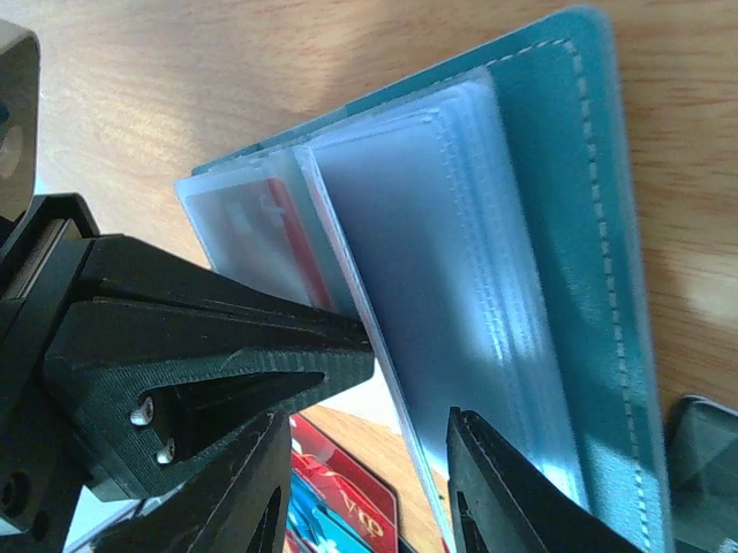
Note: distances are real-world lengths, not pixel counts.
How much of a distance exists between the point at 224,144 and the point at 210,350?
86 mm

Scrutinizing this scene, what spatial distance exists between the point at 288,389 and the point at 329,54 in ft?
0.30

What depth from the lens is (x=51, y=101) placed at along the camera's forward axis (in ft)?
1.05

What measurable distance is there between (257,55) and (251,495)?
11.2 cm

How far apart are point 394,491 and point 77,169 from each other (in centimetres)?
34.0

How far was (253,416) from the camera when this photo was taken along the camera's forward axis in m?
0.13

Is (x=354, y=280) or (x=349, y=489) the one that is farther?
(x=349, y=489)

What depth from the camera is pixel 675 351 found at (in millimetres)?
78

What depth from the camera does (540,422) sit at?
9.0 cm

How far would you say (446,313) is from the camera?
9.4cm

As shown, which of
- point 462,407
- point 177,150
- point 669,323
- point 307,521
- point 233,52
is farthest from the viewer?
point 307,521

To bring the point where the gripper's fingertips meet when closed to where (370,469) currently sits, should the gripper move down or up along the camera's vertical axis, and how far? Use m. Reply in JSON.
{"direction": "down", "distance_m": 0.050}

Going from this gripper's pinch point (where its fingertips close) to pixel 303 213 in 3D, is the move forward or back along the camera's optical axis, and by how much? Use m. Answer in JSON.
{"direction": "forward", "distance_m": 0.025}

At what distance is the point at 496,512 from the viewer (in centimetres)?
6.5

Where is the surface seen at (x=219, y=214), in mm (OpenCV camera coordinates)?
(-49, -20, 153)

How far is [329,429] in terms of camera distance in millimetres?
207

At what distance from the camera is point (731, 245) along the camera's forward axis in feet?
0.21

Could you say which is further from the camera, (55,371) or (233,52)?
(233,52)

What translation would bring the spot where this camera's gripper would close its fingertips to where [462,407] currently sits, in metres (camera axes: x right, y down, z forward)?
(0.022, -0.003, 0.008)

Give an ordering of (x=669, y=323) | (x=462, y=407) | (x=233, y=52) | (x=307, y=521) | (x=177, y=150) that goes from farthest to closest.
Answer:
1. (x=307, y=521)
2. (x=177, y=150)
3. (x=233, y=52)
4. (x=462, y=407)
5. (x=669, y=323)

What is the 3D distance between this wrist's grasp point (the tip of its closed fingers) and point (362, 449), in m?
0.10

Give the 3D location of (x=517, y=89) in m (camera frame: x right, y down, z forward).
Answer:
(0.025, -0.030, 0.073)

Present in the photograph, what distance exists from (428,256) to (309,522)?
0.886 feet

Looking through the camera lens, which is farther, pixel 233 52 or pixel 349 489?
pixel 349 489

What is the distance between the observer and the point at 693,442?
0.267ft

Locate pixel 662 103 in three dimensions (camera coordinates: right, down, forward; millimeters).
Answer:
(42, -24, 64)

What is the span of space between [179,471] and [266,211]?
0.08 metres
